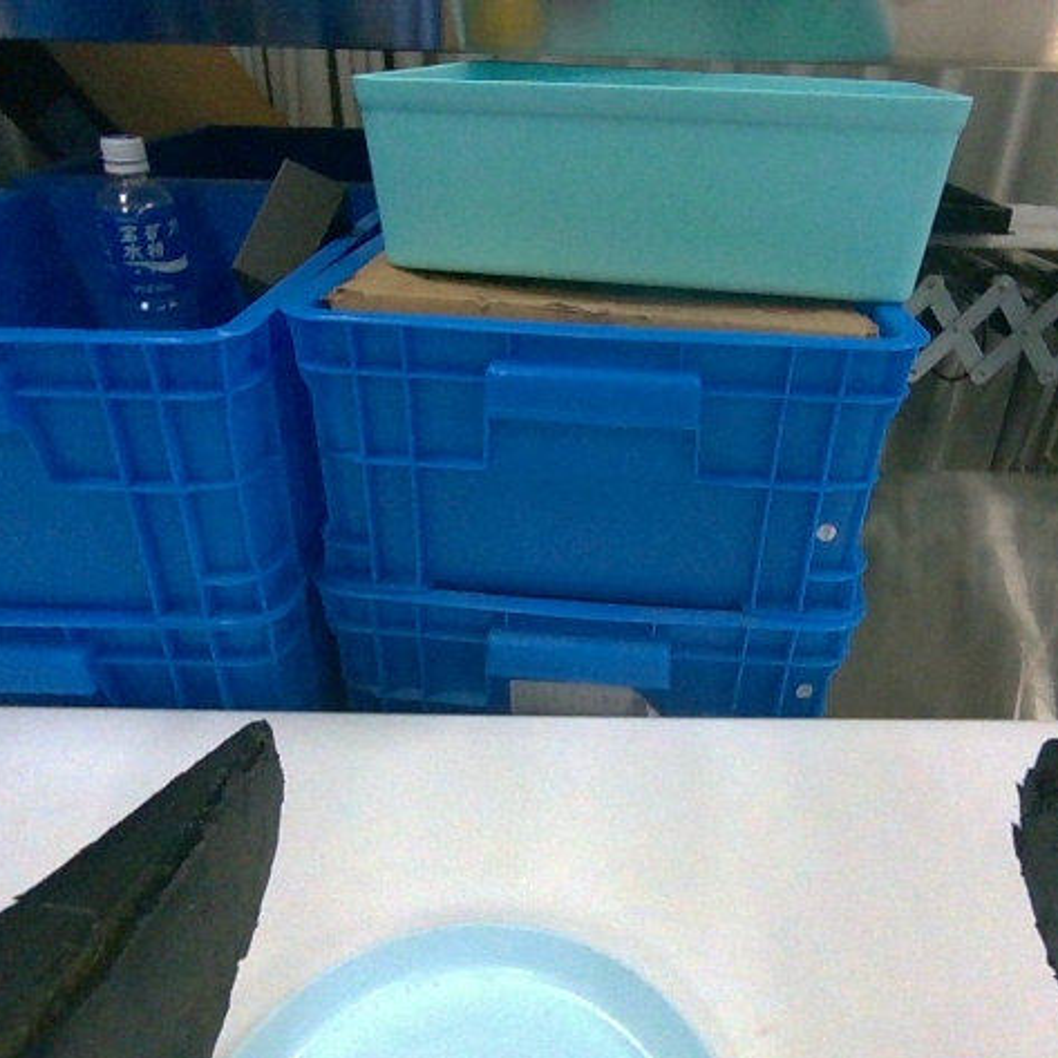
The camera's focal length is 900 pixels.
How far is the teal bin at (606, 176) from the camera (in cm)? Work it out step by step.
Physical span ≈ 30.3 cm
Edge pixels: (372, 163), (941, 195)
Span in the image = √((941 − 372)² + (195 − 163)²) = 570 px
Distance from the camera = focal length × physical span ÷ span in the image = 900 × 30.3 ÷ 570 = 47.8 cm
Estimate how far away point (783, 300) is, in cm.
50.5
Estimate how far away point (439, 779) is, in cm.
45.4
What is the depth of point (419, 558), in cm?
49.7
